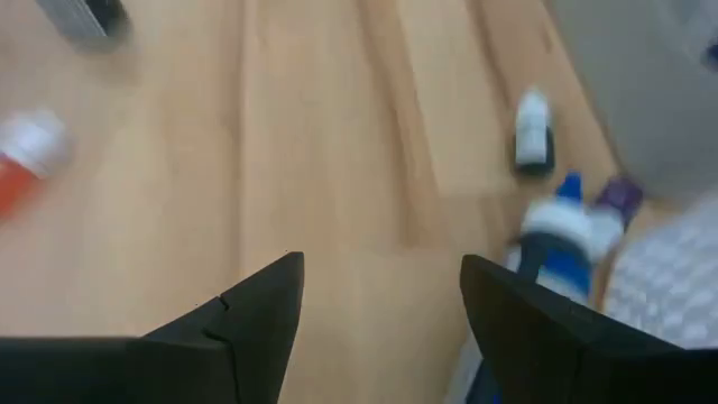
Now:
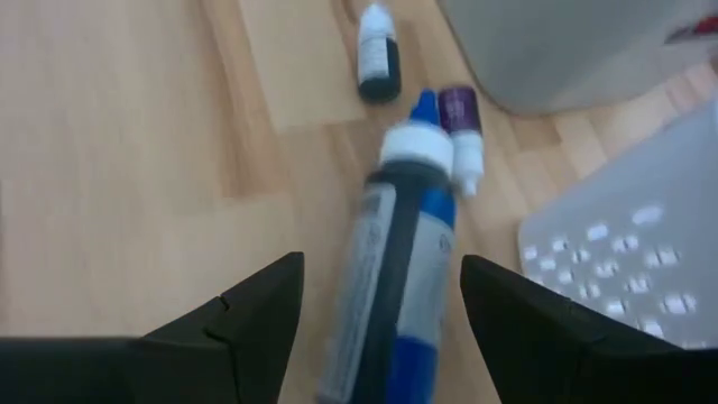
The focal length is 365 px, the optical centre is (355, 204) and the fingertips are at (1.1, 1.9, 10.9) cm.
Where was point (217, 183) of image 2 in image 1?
[391, 231]
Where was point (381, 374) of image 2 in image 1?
out of view
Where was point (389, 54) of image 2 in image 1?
[547, 142]
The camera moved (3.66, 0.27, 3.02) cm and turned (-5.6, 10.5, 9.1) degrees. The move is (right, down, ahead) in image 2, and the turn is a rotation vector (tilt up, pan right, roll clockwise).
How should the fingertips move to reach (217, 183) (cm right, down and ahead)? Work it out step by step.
Same point in image 1: (391, 231)
Lens distortion: small
Without the rotation = (391, 231) rotated by (5.6, -10.5, -9.1) degrees = (325, 195)
Disparity in x = 325 - 217 = 108 px
Pixels from centre = 325 - 355 = -30 px
Depth = (focal length * move right - pixels from centre * move ahead) / disparity = (365 * 3.66 - (-30) * 3.02) / 108 = (1335.9 - (-90.6)) / 108 = 1426.5 / 108 = 13.2 cm
Right of the camera = (x - centre x) * depth / focal length = (217 - 355) * 13.2 / 365 = -5.0 cm
Down from the camera = (y - centre y) * depth / focal length = (183 - 204) * 13.2 / 365 = -0.8 cm
Offset = (right, down, depth) - fingertips = (-5.0, -0.8, 13.2) - (1.1, 1.9, 10.9) = (-6.1, -2.7, 2.3) cm
Between the fingers? no
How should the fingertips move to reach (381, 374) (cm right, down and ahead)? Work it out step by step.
Same point in image 1: out of view, so can't triangulate
Estimated depth ~ 9.1 cm
Right of the camera = (x - centre x) * depth / focal length = (381 - 355) * 9.1 / 365 = 0.6 cm
Down from the camera = (y - centre y) * depth / focal length = (374 - 204) * 9.1 / 365 = 4.2 cm
Offset = (right, down, depth) - fingertips = (0.6, 4.2, 9.1) - (1.1, 1.9, 10.9) = (-0.5, 2.3, -1.8) cm
Between the fingers? maybe
